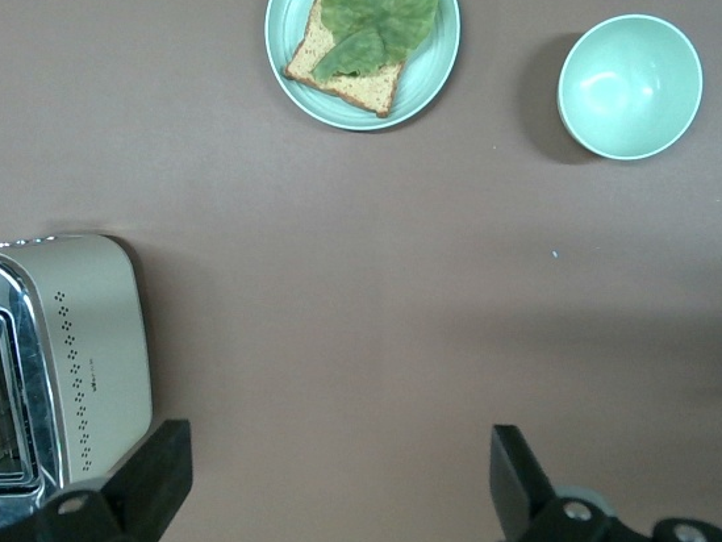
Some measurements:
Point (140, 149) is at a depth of 0.561 m.
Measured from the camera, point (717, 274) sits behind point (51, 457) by 0.107 m.
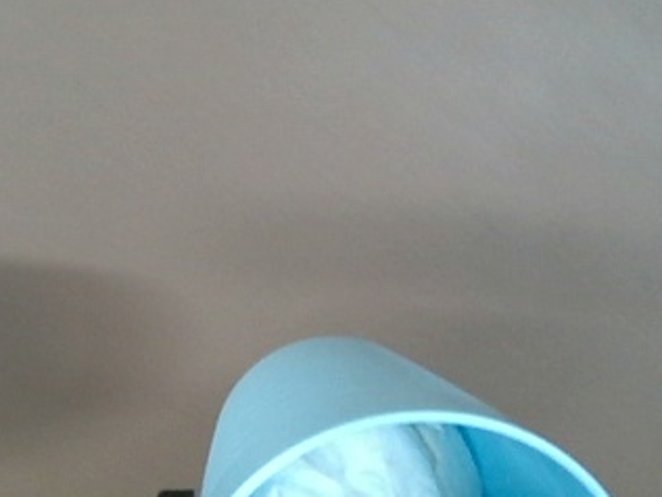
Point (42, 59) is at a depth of 0.287 m.
